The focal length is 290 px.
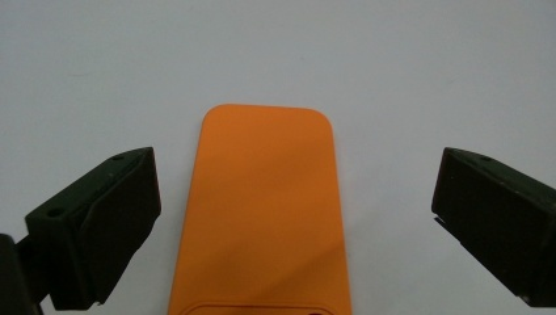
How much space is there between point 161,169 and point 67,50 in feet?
0.405

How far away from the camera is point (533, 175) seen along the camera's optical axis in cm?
17.4

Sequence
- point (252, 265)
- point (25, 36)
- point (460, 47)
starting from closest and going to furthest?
1. point (252, 265)
2. point (25, 36)
3. point (460, 47)

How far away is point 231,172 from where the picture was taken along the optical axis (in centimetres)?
14.7

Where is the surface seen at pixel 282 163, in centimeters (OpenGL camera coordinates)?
(0.2, -0.3, -15.2)

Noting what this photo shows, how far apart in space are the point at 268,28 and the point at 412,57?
116 millimetres

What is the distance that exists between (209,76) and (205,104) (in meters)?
0.025

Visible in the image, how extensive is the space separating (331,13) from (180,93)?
14.8 centimetres

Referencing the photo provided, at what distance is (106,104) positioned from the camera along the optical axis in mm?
176

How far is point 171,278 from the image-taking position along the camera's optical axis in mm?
129

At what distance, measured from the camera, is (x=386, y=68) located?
0.699 feet

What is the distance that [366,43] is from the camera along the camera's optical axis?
22.6 centimetres

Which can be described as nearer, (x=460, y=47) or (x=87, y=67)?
(x=87, y=67)

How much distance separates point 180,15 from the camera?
226 millimetres

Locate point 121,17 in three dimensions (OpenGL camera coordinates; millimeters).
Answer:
(-122, 109, -219)

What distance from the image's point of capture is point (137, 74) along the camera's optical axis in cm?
19.1

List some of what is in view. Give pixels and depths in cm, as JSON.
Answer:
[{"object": "orange case", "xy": [262, 210], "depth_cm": 13.8}]

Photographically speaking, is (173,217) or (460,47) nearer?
(173,217)
